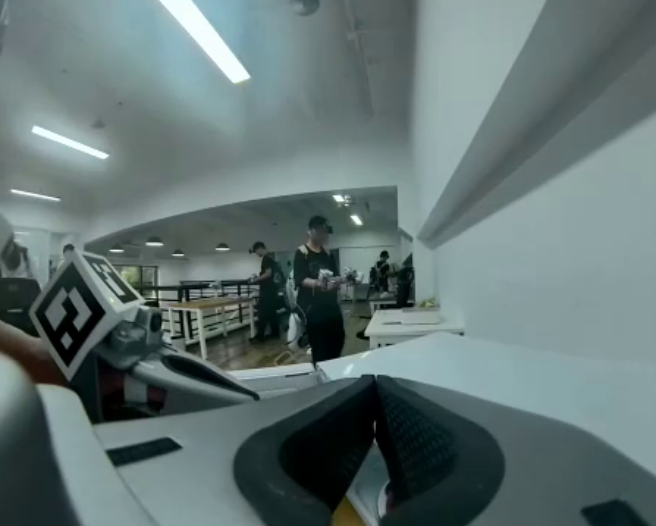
**Question:** distance from camera to the spot at pixel [310, 172]? I need it in meters.
**Answer:** 2.79 m

**Question:** Would you say the spot at pixel [493, 191] or the spot at pixel [235, 137] is farther from the camera?
**Answer:** the spot at pixel [235, 137]

**Question:** From the spot at pixel [261, 119], how far is the spot at pixel [235, 137]? I need it in meters.
**Answer:** 0.58 m

**Question:** how far is the spot at pixel [483, 363] from the spot at pixel [429, 194] in real life
I need it in meters.
**Answer:** 1.30 m

**Question:** Tell me how far into the scene the spot at pixel [261, 119] sits, measured from the camera. I need it in meters.
**Answer:** 2.92 m

**Question:** i need the depth for the spot at pixel [429, 194]
I need it in meters.
**Answer:** 1.30 m

**Question:** From this vantage point, how far off is the spot at pixel [483, 363]? I need it in meters.
**Answer:** 0.23 m

**Question:** How far would I have to move to get from the spot at pixel [213, 160] to the spot at pixel [310, 172] in a straight line? I need it in meters.
**Answer:** 1.75 m

